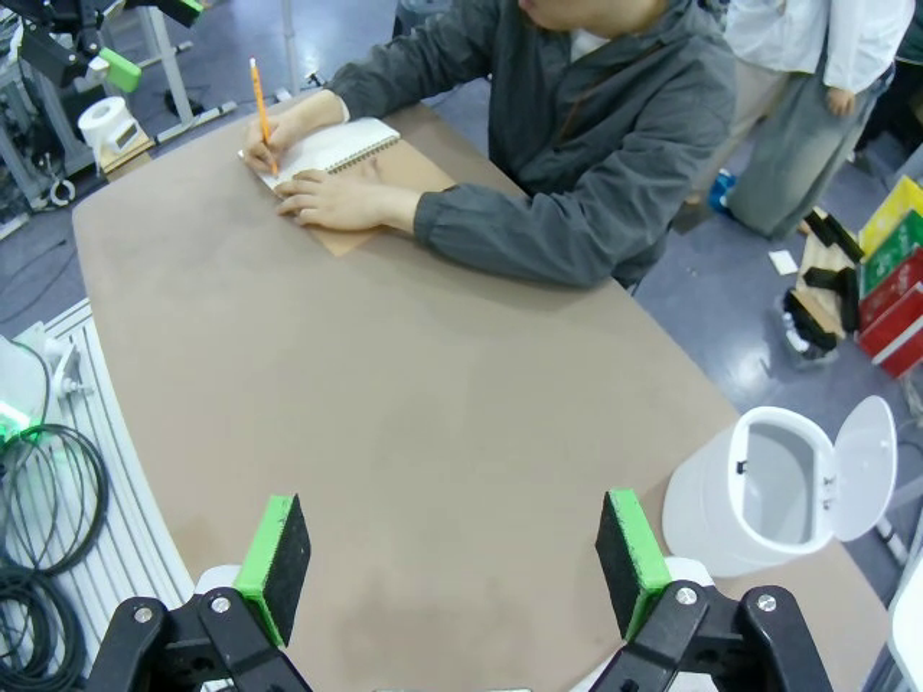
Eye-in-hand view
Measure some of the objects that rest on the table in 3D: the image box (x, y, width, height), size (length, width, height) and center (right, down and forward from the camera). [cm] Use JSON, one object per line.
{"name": "white trash bin", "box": [663, 396, 234, 181], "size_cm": [13.8, 13.5, 23.1], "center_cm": [27.5, 12.7, 39.9]}

